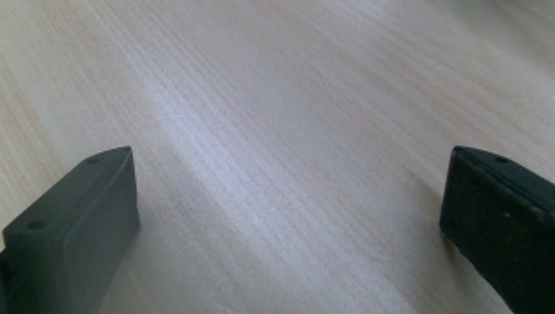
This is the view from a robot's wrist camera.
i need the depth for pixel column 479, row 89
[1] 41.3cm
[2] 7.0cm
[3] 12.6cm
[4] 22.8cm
3

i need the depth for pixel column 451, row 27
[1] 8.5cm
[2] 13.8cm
2

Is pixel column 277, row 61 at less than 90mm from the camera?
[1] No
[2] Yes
1

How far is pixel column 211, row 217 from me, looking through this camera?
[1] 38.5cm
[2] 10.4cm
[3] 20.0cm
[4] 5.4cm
2

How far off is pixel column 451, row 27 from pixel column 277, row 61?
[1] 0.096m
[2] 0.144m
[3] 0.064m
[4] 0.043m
3

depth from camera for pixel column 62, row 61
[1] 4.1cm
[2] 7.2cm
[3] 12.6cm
3

